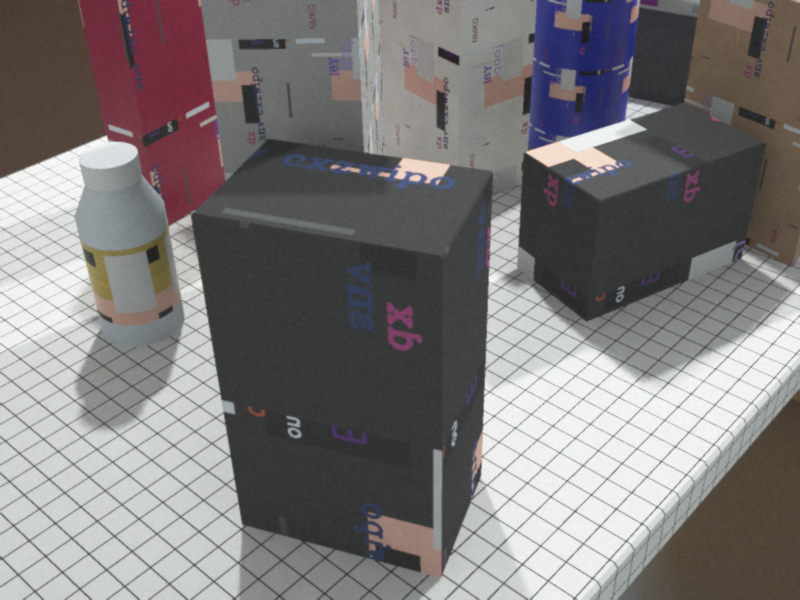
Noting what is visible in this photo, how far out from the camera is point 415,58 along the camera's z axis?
2.119ft

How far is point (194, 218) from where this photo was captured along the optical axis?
1.161ft

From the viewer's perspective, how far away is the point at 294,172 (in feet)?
1.236

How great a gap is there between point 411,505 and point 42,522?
0.578 feet

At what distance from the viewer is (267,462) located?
41.7cm

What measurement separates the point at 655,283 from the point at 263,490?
0.275 m

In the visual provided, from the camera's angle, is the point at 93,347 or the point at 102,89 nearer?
the point at 93,347

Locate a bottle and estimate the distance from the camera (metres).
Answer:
[127, 248], 0.520 metres

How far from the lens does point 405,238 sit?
0.337 meters

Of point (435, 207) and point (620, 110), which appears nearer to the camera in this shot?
point (435, 207)

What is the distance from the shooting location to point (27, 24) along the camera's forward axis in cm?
333.5

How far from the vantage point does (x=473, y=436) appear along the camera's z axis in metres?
0.433

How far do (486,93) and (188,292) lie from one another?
0.227 meters

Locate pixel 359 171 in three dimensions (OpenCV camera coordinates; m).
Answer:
(-0.015, -0.049, 0.376)

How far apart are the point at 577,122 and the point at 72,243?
13.92 inches

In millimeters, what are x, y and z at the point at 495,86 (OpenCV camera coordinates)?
(62, -138, 638)

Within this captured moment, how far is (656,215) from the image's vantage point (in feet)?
1.807

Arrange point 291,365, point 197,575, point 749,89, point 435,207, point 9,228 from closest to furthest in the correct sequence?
point 435,207 < point 291,365 < point 197,575 < point 749,89 < point 9,228
